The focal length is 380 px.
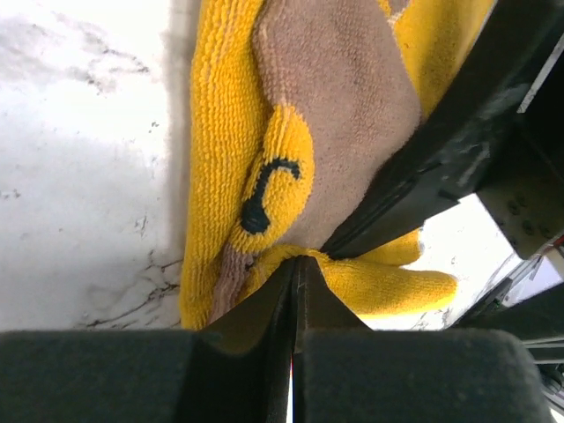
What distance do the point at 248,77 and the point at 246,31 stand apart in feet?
0.038

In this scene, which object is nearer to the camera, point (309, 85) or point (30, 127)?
point (30, 127)

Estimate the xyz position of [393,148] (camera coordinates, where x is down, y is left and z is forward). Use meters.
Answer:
(-0.023, -0.041, 0.138)

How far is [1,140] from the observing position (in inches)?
3.19

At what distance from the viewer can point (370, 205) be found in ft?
0.476

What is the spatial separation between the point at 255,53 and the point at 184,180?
0.040 m

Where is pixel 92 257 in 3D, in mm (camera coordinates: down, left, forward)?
(12, 50, 104)

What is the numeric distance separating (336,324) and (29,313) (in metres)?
0.077

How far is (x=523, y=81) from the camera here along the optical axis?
11.1cm

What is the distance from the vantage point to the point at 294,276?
0.119m

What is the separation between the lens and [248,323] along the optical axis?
0.082 m

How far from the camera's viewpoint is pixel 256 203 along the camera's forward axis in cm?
11.3

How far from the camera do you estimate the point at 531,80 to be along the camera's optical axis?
11.1 cm

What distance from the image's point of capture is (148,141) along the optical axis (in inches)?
3.97

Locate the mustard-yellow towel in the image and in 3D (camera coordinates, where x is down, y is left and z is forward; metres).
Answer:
[229, 132], at (-0.021, 0.014, 0.104)

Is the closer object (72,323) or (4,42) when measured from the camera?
(4,42)

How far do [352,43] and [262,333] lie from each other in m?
0.087

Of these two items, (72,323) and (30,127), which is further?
(72,323)
